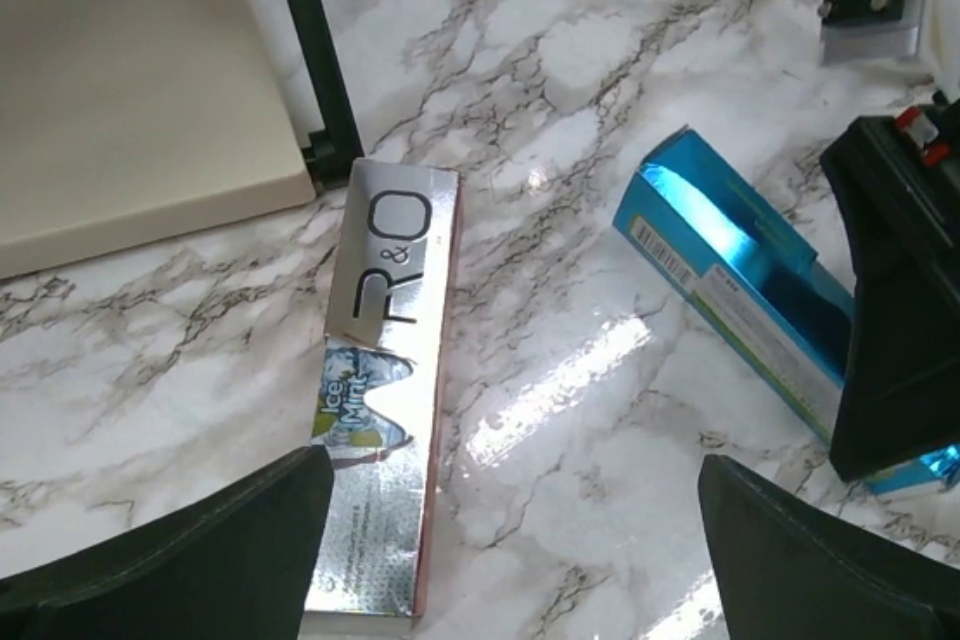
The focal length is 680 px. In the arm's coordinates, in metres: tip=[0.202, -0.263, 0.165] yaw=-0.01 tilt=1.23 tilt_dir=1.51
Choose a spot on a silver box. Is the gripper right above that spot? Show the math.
Silver box: pixel (396, 255)
Spot straight below the gripper: (470, 552)
Error right in the picture: about -0.036 m
Error up in the picture: about 0.114 m
Picture right, in the arm's axes = (cos(yaw), sin(yaw)) = (cos(-0.01), sin(-0.01)) = (1.000, -0.010)
Picture up, in the arm's axes = (-sin(yaw), cos(yaw)) = (0.010, 1.000)
Move = error right * picture right + error up * picture up = -0.036 * (1.000, -0.010) + 0.114 * (0.010, 1.000) = (-0.035, 0.114) m
New position = tip + move = (0.202, -0.263) + (-0.035, 0.114) = (0.167, -0.149) m
Length of the move = sqrt((-0.035)^2 + 0.114^2) = 0.119 m
Lined up (within 0.02 m)? 0.119 >= 0.02, so no
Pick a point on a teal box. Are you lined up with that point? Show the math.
Teal box: pixel (734, 258)
Spot straight below the gripper: (470, 552)
Error right in the picture: about 0.108 m
Error up in the picture: about 0.121 m
Picture right, in the arm's axes = (cos(yaw), sin(yaw)) = (cos(-0.01), sin(-0.01)) = (1.000, -0.010)
Picture up, in the arm's axes = (-sin(yaw), cos(yaw)) = (0.010, 1.000)
Move = error right * picture right + error up * picture up = 0.108 * (1.000, -0.010) + 0.121 * (0.010, 1.000) = (0.109, 0.120) m
New position = tip + move = (0.202, -0.263) + (0.109, 0.120) = (0.311, -0.143) m
Length of the move = sqrt(0.109^2 + 0.120^2) = 0.162 m
Lined up (within 0.02 m)? 0.162 >= 0.02, so no
